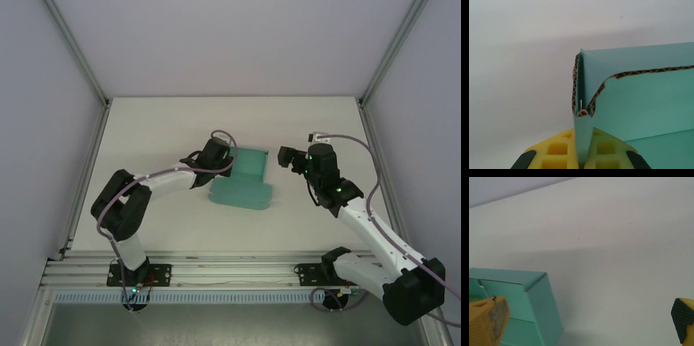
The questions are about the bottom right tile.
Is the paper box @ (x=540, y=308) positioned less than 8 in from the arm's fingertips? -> Yes
